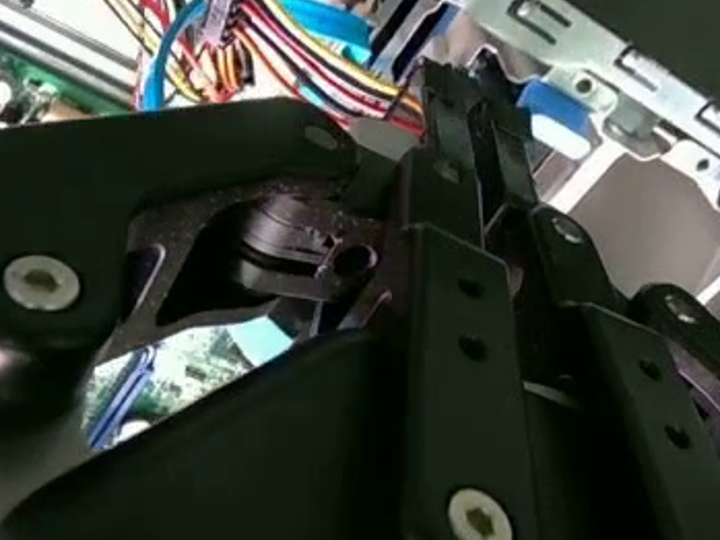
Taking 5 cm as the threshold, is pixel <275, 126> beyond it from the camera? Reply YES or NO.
YES
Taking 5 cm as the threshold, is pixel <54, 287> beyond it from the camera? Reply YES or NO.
YES
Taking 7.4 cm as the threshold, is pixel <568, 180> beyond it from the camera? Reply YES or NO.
YES
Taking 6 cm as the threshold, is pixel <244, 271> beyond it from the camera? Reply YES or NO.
YES
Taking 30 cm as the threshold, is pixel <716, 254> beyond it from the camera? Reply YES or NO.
NO
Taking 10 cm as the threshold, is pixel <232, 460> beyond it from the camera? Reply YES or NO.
NO
